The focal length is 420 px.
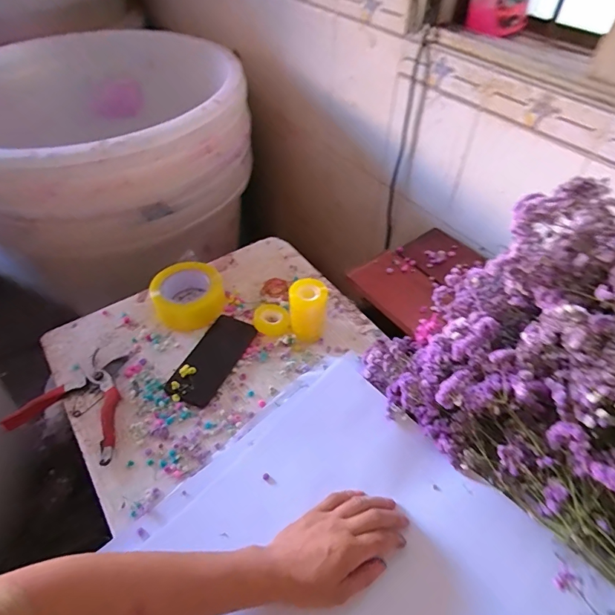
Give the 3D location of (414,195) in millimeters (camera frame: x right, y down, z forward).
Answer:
(239, -250, 936)

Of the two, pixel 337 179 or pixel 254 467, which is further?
pixel 337 179

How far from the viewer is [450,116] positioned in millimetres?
802

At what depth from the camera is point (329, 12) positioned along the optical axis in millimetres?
934

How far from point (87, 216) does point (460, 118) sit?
75.9 centimetres

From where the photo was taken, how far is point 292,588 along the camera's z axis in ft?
1.360

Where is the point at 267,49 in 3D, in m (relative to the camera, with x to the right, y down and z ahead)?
(-0.123, -0.785, 1.272)

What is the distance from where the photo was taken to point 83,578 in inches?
12.78

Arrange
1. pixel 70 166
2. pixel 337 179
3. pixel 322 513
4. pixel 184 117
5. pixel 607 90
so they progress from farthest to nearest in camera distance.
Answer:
pixel 337 179
pixel 184 117
pixel 70 166
pixel 607 90
pixel 322 513

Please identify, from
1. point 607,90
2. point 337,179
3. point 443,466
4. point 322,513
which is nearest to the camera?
point 322,513

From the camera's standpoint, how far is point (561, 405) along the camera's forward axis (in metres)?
0.476

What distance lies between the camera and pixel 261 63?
4.272 ft

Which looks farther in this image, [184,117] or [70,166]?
[184,117]

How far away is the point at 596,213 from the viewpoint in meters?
0.477

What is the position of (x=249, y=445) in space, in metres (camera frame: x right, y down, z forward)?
(-0.078, 0.185, 0.562)

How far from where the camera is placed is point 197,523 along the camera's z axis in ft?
1.653

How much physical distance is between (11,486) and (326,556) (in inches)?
43.88

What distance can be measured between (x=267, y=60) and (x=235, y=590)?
4.486 feet

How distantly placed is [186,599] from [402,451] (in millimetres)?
300

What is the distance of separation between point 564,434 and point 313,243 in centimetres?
114.6

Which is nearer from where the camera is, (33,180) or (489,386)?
(489,386)

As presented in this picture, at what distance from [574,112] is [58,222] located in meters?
0.967

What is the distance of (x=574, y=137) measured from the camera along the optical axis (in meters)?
0.639
